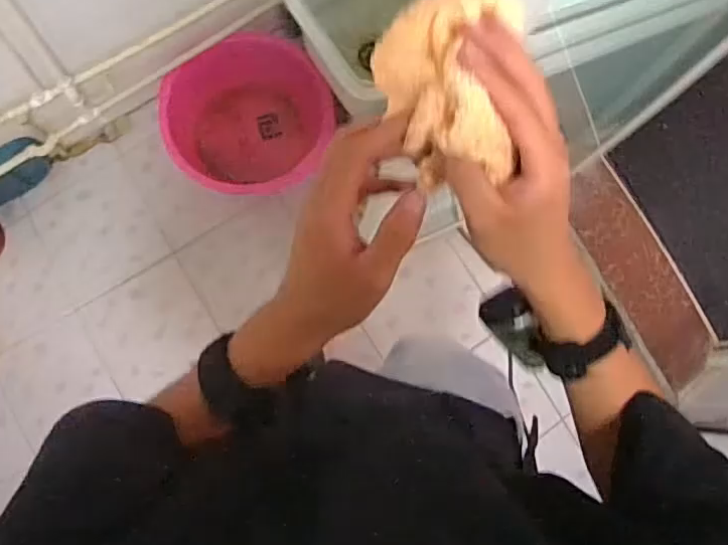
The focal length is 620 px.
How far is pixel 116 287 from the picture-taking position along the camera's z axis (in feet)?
4.90

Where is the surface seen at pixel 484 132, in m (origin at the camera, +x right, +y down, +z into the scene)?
(0.062, -0.070, 0.306)

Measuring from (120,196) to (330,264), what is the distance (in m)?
1.36

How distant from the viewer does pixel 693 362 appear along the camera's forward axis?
1.66 m

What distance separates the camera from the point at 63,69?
1.12 meters

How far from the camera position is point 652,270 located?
5.271 feet

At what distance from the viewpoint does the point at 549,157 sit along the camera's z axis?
0.31 m

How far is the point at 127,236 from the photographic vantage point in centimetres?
150.8

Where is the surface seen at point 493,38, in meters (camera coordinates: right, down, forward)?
(0.072, -0.122, 0.310)

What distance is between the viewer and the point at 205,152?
61.19 inches

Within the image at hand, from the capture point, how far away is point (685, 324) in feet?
5.34

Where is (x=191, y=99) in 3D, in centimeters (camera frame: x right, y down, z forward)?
(-45.7, -45.8, 155.8)

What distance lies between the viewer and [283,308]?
36.2cm
